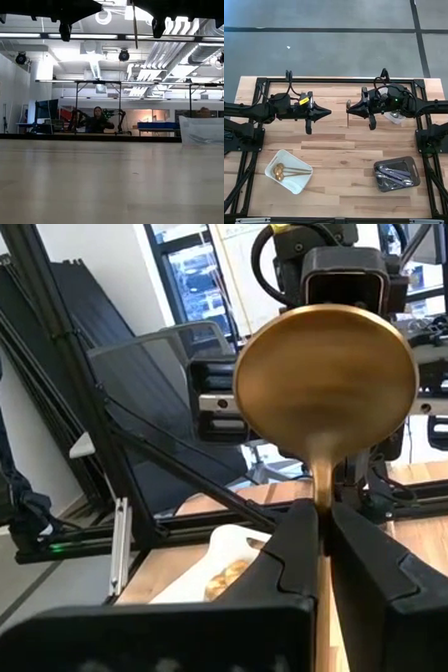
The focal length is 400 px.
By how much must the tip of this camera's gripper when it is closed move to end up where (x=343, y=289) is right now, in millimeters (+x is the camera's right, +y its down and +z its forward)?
(38, -108, 113)

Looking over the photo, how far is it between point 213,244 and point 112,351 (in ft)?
4.906

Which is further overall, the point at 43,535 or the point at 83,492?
the point at 83,492

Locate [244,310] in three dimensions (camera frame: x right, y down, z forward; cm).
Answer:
(16.6, -104.4, 307.5)

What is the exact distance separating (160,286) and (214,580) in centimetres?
318.9

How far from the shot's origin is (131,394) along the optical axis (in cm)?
204.8

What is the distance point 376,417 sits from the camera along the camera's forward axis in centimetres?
10.6

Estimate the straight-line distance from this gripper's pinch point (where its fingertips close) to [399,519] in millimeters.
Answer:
545

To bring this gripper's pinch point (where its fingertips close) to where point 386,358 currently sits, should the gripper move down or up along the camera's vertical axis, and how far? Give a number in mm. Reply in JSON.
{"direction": "up", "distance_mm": 42}

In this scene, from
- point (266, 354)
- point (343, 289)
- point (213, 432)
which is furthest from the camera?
point (213, 432)

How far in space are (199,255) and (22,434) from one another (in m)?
1.885

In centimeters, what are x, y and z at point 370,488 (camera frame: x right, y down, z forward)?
(23.4, 6.5, 61.7)

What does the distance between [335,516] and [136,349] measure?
217.3 centimetres

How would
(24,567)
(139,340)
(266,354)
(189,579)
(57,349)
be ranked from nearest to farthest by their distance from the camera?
1. (266,354)
2. (189,579)
3. (57,349)
4. (139,340)
5. (24,567)

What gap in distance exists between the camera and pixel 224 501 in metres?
0.660

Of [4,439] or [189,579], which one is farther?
[4,439]

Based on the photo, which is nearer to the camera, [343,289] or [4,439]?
[343,289]

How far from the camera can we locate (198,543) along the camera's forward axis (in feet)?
2.323

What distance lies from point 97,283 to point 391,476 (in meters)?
3.111

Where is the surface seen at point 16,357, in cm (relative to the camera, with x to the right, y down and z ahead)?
(-128.0, -56.9, 278.0)

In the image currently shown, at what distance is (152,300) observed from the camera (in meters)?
3.313

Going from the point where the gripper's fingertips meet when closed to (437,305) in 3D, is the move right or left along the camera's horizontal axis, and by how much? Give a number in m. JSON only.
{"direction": "right", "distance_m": 1.630}

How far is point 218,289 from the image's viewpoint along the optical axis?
3351 mm

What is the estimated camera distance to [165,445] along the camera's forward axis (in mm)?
667

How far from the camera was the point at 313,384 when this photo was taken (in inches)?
4.25

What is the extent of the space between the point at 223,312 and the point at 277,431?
348.2 centimetres

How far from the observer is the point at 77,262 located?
3158mm
